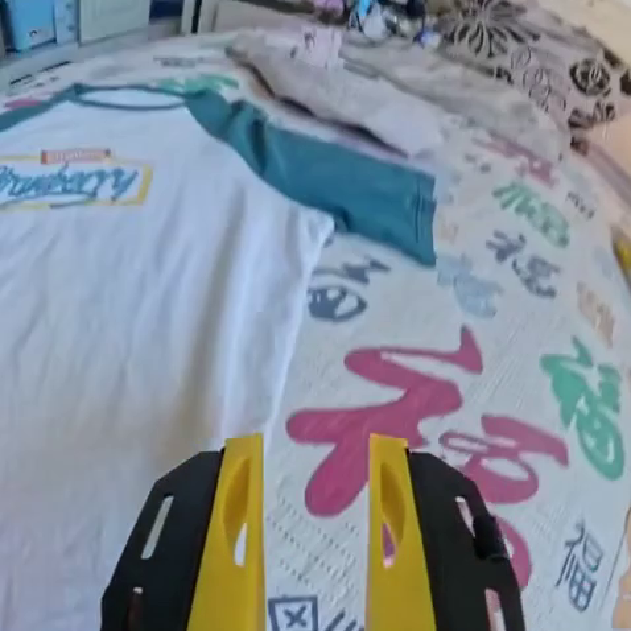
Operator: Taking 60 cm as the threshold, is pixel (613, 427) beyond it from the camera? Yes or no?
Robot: no
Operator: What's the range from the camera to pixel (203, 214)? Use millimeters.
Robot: 333 mm
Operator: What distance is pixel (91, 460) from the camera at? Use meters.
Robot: 0.181 m
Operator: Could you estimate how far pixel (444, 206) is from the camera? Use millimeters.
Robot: 476 mm
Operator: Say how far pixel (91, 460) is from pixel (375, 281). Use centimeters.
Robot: 26.2 cm
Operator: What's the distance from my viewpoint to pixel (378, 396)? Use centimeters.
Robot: 25.9 cm
